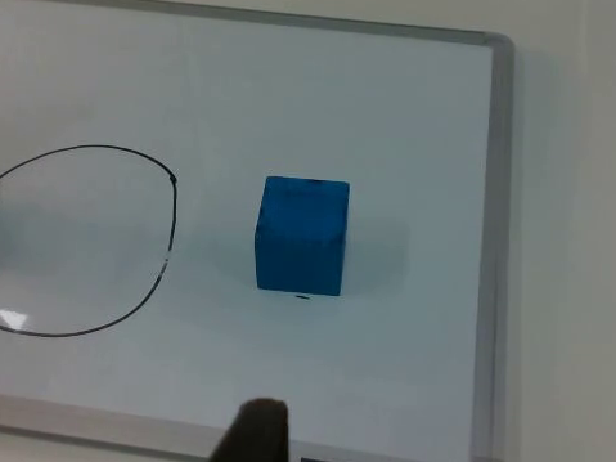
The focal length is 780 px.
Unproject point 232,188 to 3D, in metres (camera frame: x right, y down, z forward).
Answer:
(-0.051, -0.028, 0.526)

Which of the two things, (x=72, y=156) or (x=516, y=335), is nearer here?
(x=516, y=335)

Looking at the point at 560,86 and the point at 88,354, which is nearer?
the point at 88,354

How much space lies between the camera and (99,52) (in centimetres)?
62.9

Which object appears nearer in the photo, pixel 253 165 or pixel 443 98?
pixel 253 165

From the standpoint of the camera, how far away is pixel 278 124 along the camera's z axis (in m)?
0.57

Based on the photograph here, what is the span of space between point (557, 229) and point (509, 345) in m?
0.10

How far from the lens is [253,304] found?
1.520 feet

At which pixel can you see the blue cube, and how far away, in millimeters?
[301,234], 430 millimeters

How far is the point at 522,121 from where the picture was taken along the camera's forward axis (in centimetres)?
57.2

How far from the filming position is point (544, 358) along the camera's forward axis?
0.44 m

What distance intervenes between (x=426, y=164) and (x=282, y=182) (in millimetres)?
128

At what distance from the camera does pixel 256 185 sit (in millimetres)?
527

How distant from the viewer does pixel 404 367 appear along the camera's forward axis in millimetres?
433

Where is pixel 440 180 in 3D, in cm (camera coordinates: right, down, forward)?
(8.9, -3.4, 52.8)

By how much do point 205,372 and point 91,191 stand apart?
16.4cm

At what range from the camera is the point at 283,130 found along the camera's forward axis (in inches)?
22.17

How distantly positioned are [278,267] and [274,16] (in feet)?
0.94
